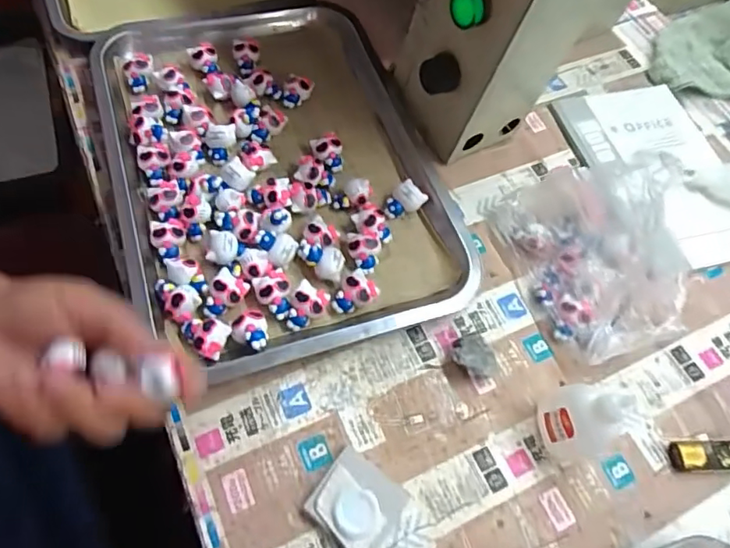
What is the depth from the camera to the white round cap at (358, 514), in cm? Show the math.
Edge pixels: (357, 488), (357, 541)
Real size across the view ≈ 3.2 cm
Size in pixels = 541 - 488 = 53 px
Focal length ≈ 540 px
Distance from the camera = focal length * real size / size in pixels = 540 * 3.2 / 53 = 32.6 cm
